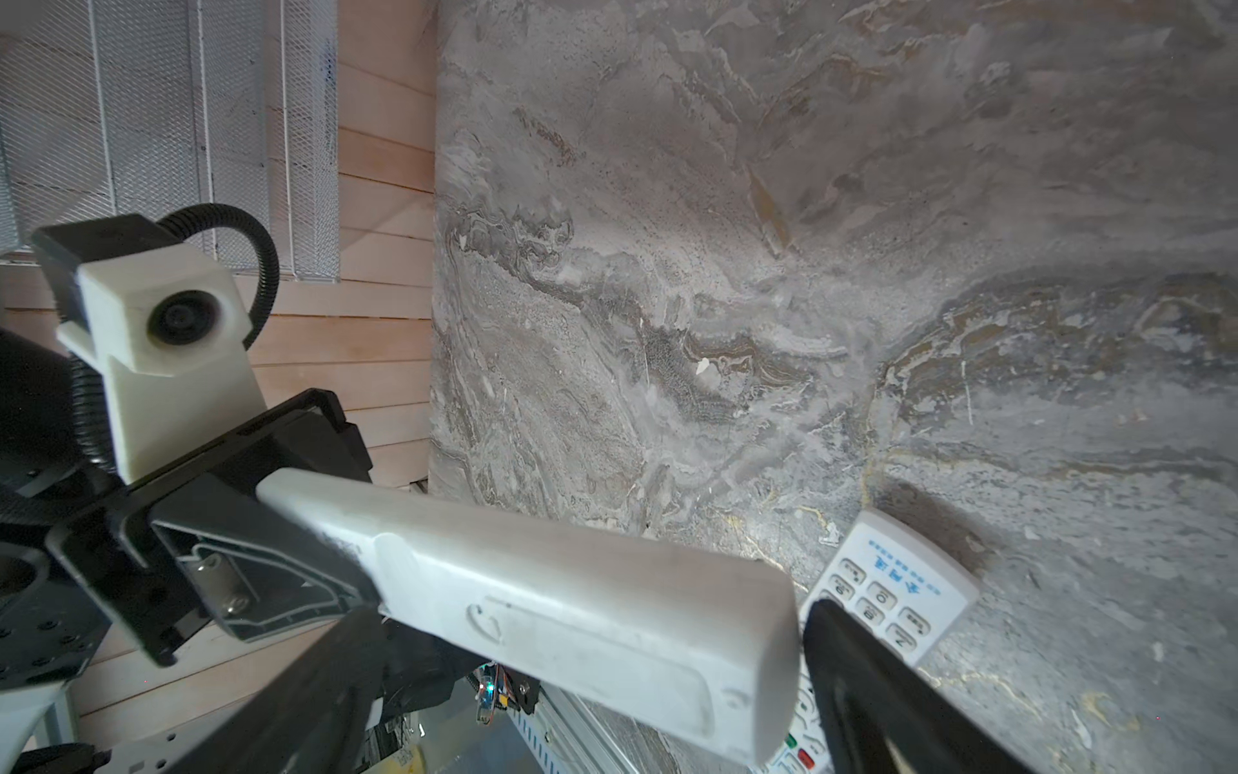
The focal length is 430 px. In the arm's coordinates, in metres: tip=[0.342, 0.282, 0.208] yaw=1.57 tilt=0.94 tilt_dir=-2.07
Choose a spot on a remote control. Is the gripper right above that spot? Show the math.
Remote control: at (890, 585)
Going straight down, the gripper lands at: (597, 621)
Offset right in the image ≈ 0.015 m
Offset up in the image ≈ -0.044 m (measured in the arm's xy plane; from this camera angle, the point appears above the landing spot)
Image right, in the arm's axes = (cos(yaw), sin(yaw)) = (cos(1.57), sin(1.57)) = (0.001, 1.000)
Image up, in the arm's axes = (-sin(yaw), cos(yaw)) = (-1.000, 0.001)
Move = offset right × image right + offset up × image up = 0.015 × (0.001, 1.000) + (-0.044) × (-1.000, 0.001) = (0.044, 0.015) m
New position = tip + move = (0.342, 0.282) + (0.044, 0.015) = (0.386, 0.297) m
Distance to move = √(0.044² + 0.015²) = 0.046 m
Lined up (within 0.02 m)? 0.046 ≥ 0.02, so no
